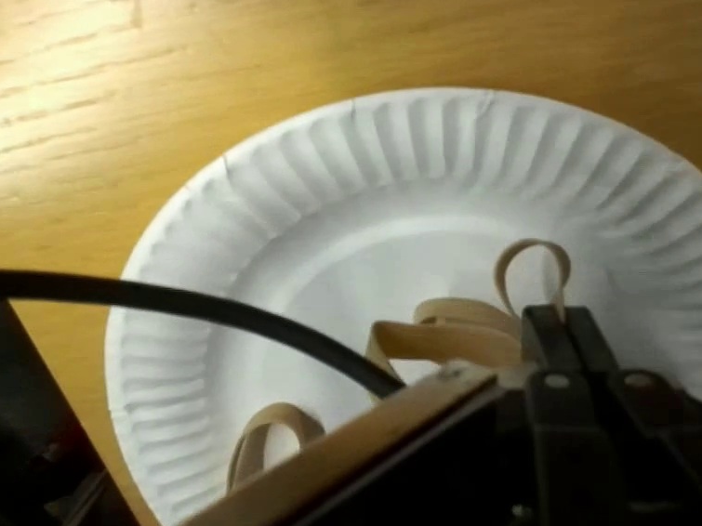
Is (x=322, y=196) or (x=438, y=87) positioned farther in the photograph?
(x=322, y=196)

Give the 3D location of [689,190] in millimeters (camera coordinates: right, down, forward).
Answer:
(94, -20, 179)

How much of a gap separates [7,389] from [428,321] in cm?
116.3

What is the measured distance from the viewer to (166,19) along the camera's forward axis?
0.648 ft

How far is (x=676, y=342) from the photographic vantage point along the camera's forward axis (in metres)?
0.204

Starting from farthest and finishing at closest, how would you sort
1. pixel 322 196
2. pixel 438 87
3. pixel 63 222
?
pixel 63 222 → pixel 322 196 → pixel 438 87

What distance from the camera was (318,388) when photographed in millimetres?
235

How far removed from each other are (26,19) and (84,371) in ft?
0.381

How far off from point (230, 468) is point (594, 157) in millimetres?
165

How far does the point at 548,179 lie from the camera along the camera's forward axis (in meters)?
0.187

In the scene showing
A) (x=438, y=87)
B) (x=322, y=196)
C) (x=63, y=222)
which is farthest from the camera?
(x=63, y=222)

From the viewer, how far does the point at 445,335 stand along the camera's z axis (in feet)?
0.617

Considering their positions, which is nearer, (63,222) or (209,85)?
(209,85)

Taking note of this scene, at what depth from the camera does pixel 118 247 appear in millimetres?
230

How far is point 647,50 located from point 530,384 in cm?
10.7

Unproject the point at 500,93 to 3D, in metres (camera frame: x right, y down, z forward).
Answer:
(0.039, -0.045, 0.177)

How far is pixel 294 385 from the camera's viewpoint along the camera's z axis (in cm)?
23.6

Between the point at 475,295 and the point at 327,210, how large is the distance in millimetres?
53

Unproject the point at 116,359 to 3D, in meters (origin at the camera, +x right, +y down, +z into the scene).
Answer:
(-0.075, 0.031, 0.233)

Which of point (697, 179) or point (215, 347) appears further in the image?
point (215, 347)

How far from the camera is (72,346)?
0.249 m

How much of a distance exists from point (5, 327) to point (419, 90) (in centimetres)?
113.7

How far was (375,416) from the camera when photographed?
11.5cm
